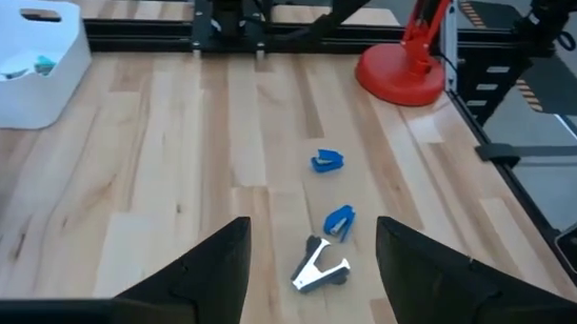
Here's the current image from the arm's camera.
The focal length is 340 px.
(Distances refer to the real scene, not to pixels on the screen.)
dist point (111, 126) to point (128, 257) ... 7.9 inches.
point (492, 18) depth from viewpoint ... 107.9 inches.
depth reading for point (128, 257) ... 13.3 inches.
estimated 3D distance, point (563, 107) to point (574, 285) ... 87.3 inches.
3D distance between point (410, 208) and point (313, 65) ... 12.1 inches.
